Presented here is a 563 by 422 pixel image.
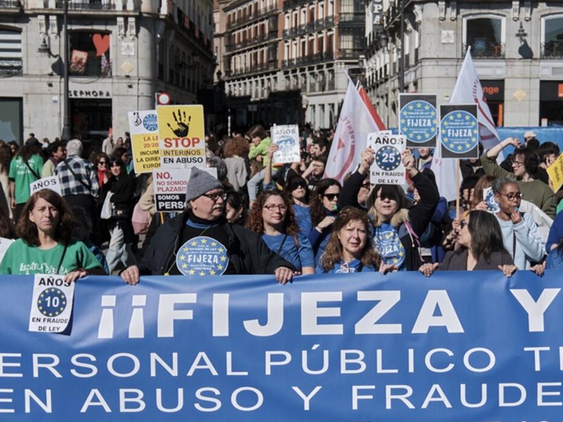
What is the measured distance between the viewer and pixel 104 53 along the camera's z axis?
36743 mm

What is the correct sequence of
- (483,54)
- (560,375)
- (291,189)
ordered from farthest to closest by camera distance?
(483,54) > (291,189) > (560,375)

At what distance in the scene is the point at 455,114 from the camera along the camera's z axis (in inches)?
361

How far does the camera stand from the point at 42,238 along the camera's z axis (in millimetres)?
5417

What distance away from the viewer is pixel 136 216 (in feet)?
32.1

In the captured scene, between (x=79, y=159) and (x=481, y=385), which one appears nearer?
(x=481, y=385)

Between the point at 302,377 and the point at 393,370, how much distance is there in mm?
522

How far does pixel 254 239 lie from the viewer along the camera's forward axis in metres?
5.51

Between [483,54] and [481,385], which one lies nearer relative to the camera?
[481,385]

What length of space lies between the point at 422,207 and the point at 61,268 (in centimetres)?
362

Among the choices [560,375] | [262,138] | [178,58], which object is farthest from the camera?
[178,58]

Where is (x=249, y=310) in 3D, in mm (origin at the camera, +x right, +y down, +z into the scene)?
(-179, 565, 5066)

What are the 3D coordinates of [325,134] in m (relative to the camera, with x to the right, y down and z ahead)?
(1.24, -2.12, 24.14)

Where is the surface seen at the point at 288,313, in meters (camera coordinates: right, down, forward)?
(0.05, 0.59, 5.03)

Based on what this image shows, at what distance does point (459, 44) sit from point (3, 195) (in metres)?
25.5

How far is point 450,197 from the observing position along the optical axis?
967 cm

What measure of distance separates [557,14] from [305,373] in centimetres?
3165

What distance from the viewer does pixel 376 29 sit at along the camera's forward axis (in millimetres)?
52578

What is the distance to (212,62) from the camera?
65.6m

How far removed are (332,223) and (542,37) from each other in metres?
29.5

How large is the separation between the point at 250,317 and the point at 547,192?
4.21 metres

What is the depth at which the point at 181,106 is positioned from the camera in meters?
7.84
